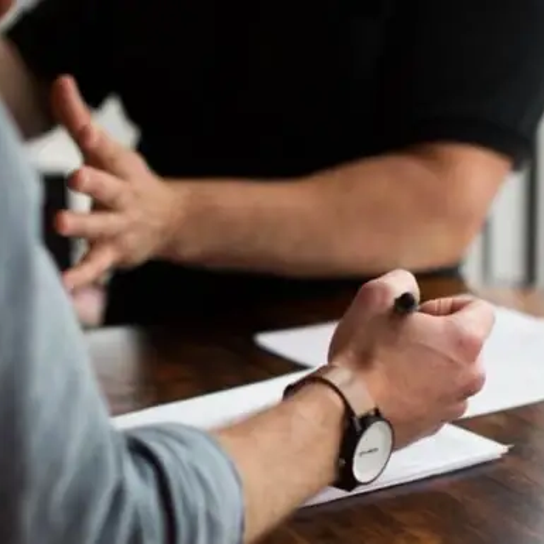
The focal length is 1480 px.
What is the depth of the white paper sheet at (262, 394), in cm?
93.1
